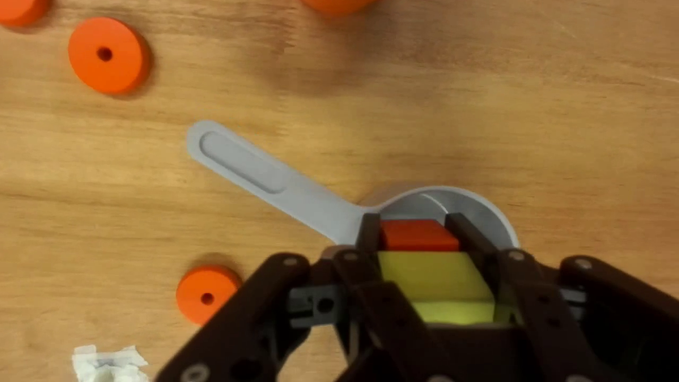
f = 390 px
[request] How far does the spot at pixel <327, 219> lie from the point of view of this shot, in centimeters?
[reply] Roughly 17.3cm
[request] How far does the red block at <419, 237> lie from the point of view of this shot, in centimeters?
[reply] Roughly 15.8cm
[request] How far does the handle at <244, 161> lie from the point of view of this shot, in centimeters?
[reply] Roughly 16.8cm
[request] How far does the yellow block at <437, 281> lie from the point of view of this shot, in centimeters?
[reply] Roughly 13.2cm
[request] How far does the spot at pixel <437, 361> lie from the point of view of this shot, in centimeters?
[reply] Roughly 7.4cm
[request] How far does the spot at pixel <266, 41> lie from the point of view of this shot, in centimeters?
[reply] Roughly 21.1cm
